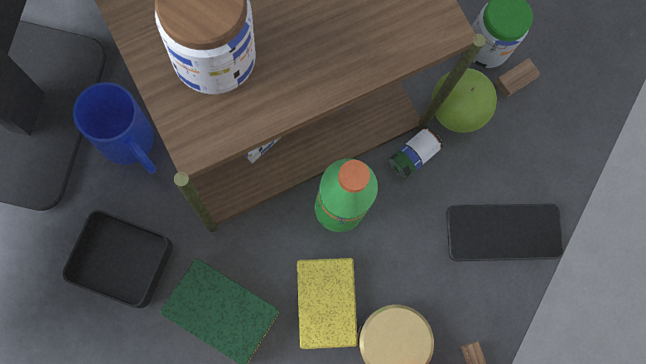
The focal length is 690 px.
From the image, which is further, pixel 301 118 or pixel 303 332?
pixel 303 332

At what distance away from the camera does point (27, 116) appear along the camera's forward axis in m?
0.801

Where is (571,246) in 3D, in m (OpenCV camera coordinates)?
(0.657, 0.171, 1.805)

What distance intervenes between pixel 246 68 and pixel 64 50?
0.386 metres

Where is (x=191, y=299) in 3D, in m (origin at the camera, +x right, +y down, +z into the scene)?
(-0.145, 0.130, 0.763)

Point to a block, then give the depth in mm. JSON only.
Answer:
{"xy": [517, 77], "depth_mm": 867}

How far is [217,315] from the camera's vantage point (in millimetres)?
761

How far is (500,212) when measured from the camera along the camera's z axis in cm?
83.7

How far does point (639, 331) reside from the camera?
5.799 ft

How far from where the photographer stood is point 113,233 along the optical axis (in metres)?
0.809

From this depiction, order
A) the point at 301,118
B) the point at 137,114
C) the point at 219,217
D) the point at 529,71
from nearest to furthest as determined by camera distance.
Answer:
the point at 301,118, the point at 137,114, the point at 219,217, the point at 529,71

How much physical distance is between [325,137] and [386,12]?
254 millimetres

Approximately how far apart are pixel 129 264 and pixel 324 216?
23.4 centimetres

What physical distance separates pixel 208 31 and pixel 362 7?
0.175 metres

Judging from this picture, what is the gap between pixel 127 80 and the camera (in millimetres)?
853

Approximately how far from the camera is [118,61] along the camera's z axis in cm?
85.8

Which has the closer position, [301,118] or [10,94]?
[301,118]

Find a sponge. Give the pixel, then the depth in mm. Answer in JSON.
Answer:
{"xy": [326, 303], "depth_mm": 782}

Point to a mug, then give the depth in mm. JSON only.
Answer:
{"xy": [110, 119], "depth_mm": 837}

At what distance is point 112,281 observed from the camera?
797 millimetres

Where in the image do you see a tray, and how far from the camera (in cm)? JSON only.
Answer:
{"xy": [118, 259], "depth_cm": 80.3}
